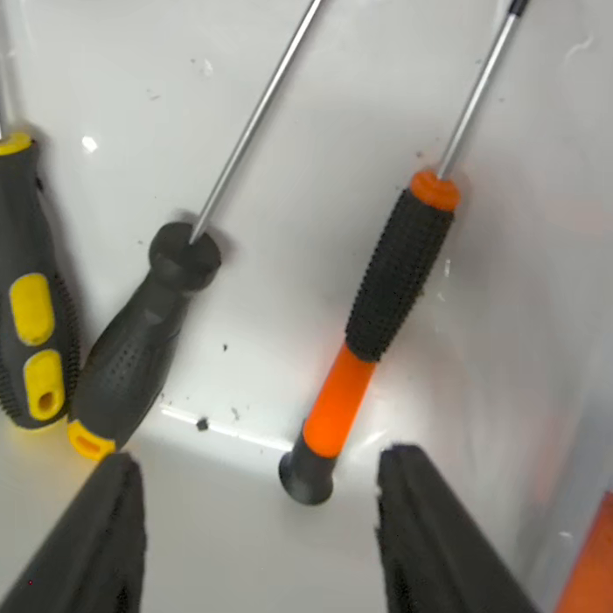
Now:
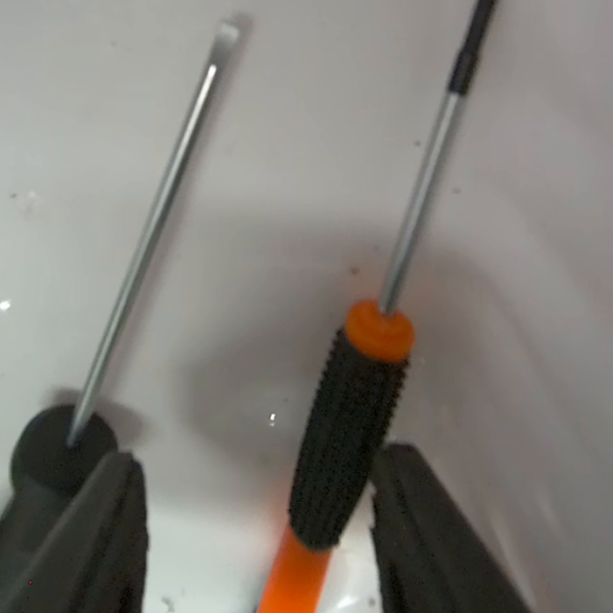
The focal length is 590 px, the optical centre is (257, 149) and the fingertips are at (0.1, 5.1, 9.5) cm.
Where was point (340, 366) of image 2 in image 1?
[402, 213]
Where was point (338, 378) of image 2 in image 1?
[400, 221]
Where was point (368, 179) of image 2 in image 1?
[434, 87]
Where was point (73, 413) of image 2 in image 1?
[192, 228]
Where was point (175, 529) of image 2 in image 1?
[247, 352]
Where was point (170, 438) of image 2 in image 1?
[261, 259]
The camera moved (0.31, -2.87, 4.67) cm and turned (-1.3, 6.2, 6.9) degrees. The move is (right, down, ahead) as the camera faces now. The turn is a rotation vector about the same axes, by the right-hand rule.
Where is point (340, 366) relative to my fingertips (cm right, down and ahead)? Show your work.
Match in image 1: (402, 213)
Lens distortion: small
Without the rotation = (402, 213) rotated by (1.3, -6.2, -6.9) degrees = (341, 185)
Parallax in y = 185 − 366 = -181 px
Pixels from centre = 185 − 149 = 36 px
Depth = (focal length × move down − pixels from centre × move ahead) ÷ parallax = (590 × (-2.87) − 36 × 4.67) ÷ (-181) = (-1693.3 − 168.12) ÷ (-181) = -1861.42 ÷ (-181) = 10.3 cm
Right of the camera ≈ 1.5 cm
Down from the camera ≈ 3.6 cm
Offset = (right, down, depth) − fingertips = (1.5, 3.6, 10.3) − (0.1, 5.1, 9.5) = (1.4, -1.5, 0.8) cm
Is that point where the fingertips would close? maybe
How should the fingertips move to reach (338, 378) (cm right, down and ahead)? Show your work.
Match in image 1: (400, 221)
Lens distortion: small
Without the rotation = (400, 221) rotated by (1.3, -6.2, -6.9) degrees = (340, 193)
Parallax in y = 193 − 378 = -185 px
Pixels from centre = 193 − 149 = 44 px
Depth = (focal length × move down − pixels from centre × move ahead) ÷ parallax = (590 × (-2.87) − 44 × 4.67) ÷ (-185) = (-1693.3 − 205.48) ÷ (-185) = -1898.78 ÷ (-185) = 10.3 cm
Right of the camera ≈ 1.4 cm
Down from the camera ≈ 3.7 cm
Offset = (right, down, depth) − fingertips = (1.4, 3.7, 10.3) − (0.1, 5.1, 9.5) = (1.3, -1.4, 0.8) cm
Is that point where the fingertips would close? maybe
